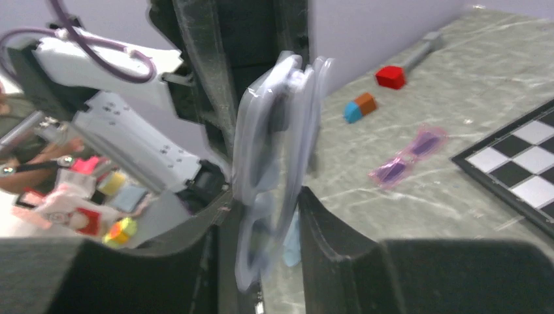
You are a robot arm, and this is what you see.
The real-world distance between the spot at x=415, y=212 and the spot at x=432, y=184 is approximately 5.4 centimetres.
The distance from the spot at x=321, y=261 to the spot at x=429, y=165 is 45.5 centimetres.
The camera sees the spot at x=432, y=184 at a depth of 43.4 centimetres.
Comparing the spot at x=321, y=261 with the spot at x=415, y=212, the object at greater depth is the spot at x=415, y=212.
